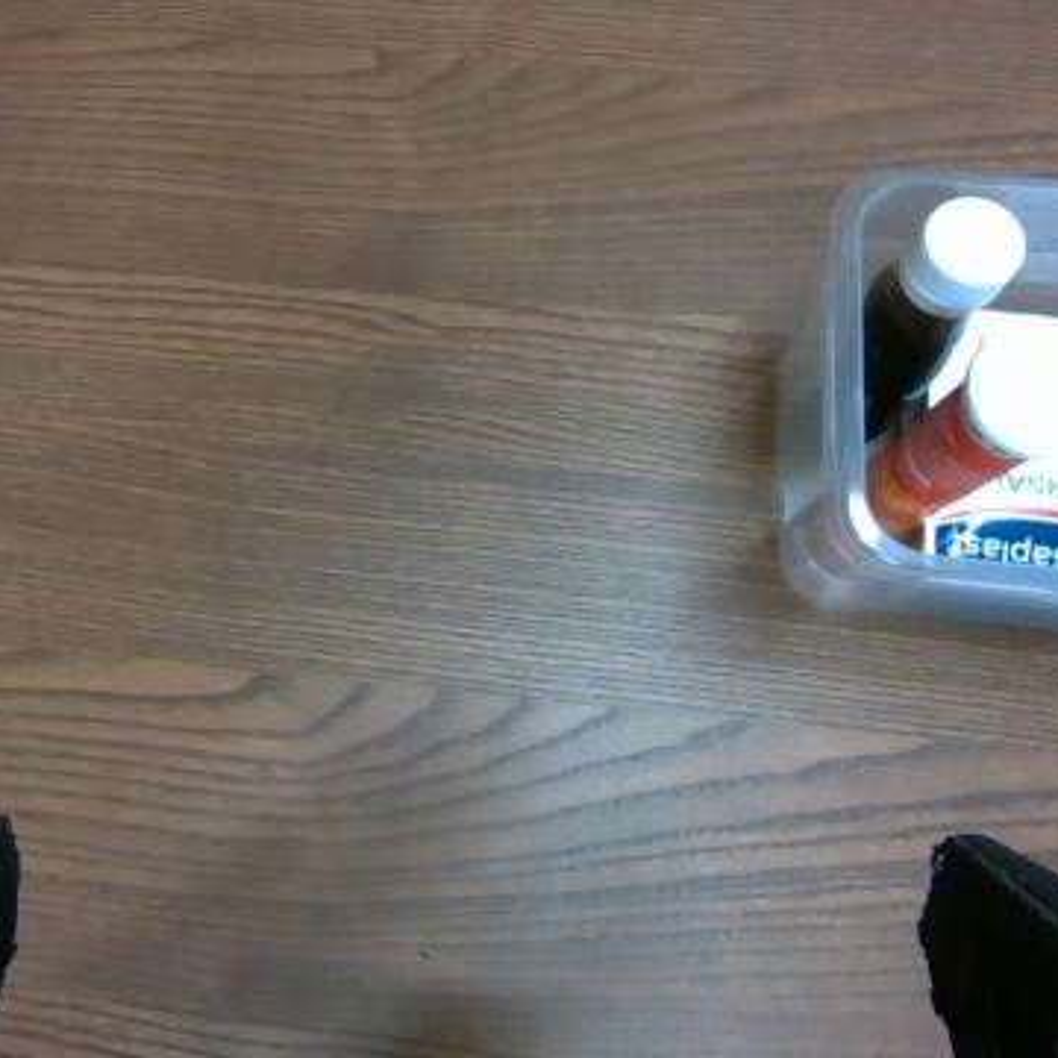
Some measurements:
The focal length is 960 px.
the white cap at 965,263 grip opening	1 inch
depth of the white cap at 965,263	11 inches
